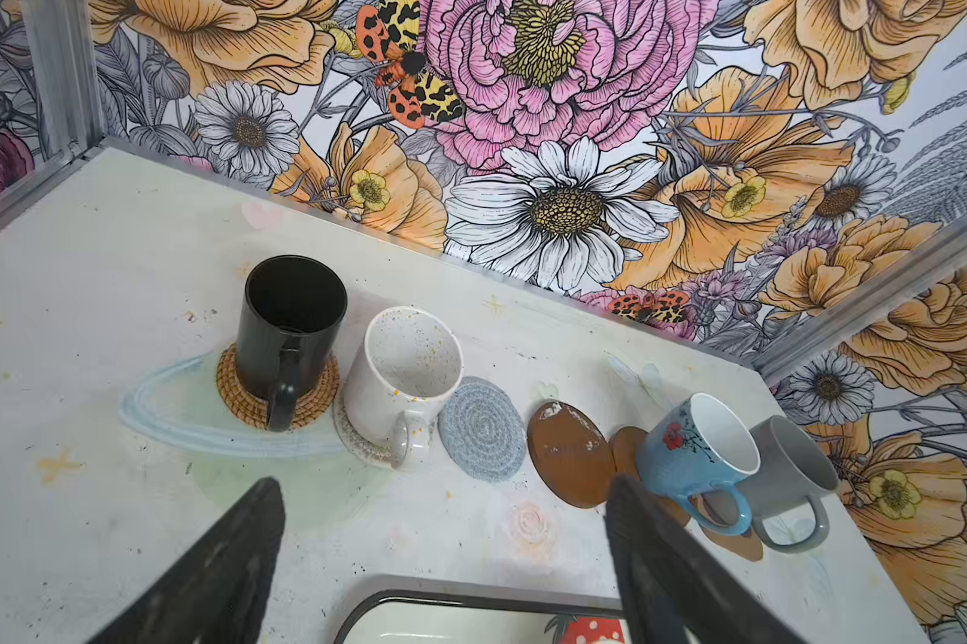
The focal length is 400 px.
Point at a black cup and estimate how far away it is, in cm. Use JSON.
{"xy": [292, 293], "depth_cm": 37.3}
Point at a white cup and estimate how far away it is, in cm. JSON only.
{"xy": [388, 415], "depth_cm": 32.5}
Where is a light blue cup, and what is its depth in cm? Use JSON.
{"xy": [696, 455], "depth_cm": 40.4}
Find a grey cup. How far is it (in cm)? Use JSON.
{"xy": [795, 477], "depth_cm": 42.0}
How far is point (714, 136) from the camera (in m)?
0.533
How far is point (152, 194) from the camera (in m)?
0.469
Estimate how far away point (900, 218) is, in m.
0.612
